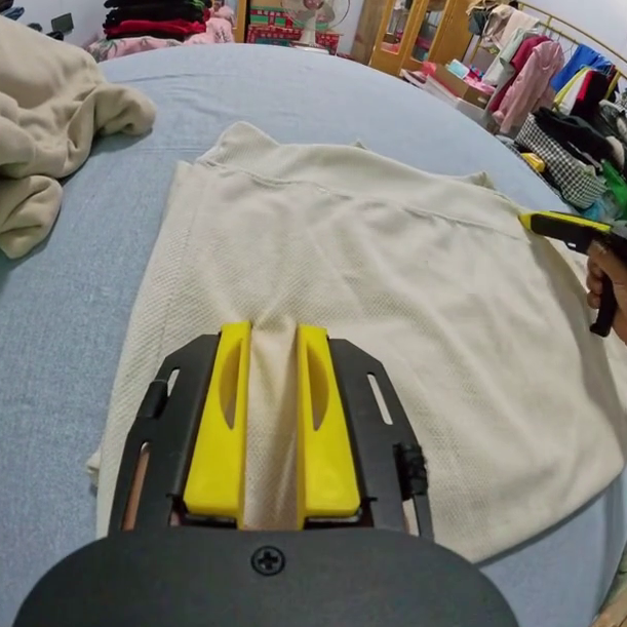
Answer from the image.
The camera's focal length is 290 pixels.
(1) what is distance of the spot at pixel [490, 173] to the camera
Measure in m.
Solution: about 0.419 meters
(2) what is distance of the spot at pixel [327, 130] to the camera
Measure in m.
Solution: about 0.353 meters
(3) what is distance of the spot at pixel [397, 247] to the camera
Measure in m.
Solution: about 0.245 meters
